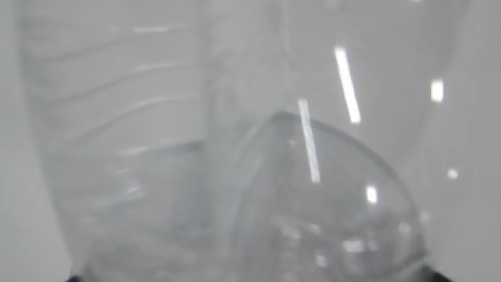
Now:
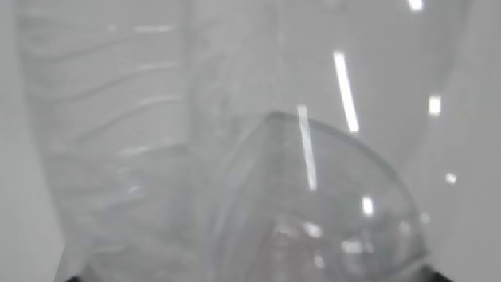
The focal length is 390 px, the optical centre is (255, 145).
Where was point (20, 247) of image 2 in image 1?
[33, 255]
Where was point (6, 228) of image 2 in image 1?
[19, 237]
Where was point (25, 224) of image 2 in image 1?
[37, 232]
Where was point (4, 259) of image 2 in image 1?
[18, 267]
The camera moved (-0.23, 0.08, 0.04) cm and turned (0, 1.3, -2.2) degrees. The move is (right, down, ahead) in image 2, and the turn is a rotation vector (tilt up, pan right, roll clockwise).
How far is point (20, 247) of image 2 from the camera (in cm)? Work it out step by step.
Same point in image 1: (33, 255)
Lens distortion: small
Corrected for the turn = (33, 255) rotated by (0, -1.3, 2.2) degrees = (17, 248)
Shift in x = 17 - 20 = -3 px, too small to triangulate
Estimated depth ~ 33.9 cm
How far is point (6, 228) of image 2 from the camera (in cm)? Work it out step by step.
Same point in image 1: (19, 237)
Lens distortion: small
Corrected for the turn = (19, 237) rotated by (0, -1.3, 2.2) degrees = (3, 229)
Shift in x = 3 - 6 = -3 px, too small to triangulate
Estimated depth ~ 32.2 cm
